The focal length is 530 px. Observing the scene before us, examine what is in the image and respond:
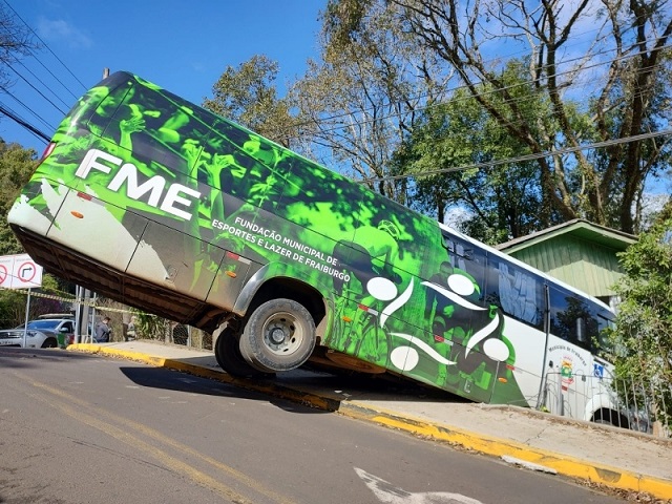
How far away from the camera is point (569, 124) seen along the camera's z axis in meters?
20.1

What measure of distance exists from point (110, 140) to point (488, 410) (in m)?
6.41

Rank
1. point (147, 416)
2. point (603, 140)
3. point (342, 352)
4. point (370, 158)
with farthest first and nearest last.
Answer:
point (370, 158) > point (603, 140) > point (342, 352) > point (147, 416)

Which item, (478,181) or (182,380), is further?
(478,181)

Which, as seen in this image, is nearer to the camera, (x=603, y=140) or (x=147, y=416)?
(x=147, y=416)

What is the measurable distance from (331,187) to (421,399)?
3839 millimetres

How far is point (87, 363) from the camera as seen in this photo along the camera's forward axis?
407 inches

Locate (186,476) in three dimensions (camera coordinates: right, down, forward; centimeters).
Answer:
(-117, 176, 412)

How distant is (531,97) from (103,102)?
17086 mm

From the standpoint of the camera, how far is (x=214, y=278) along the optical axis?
653 centimetres

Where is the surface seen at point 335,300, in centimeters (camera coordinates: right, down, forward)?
(-1, 66, 715)

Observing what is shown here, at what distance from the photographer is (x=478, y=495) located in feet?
14.8

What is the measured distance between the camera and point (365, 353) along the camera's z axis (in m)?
7.30

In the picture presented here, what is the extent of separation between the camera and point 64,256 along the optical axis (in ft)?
21.2

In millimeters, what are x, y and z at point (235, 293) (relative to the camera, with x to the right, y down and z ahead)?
(-1264, 523, 6625)

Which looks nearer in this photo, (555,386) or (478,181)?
(555,386)

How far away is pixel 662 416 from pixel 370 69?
18.8 meters

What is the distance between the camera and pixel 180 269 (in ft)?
20.9

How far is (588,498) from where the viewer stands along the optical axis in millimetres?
4820

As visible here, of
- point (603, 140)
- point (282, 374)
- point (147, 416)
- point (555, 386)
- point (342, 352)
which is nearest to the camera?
point (147, 416)

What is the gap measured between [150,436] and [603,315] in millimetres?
8078

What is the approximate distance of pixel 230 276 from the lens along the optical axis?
21.7 ft

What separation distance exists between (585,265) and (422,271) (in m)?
9.66
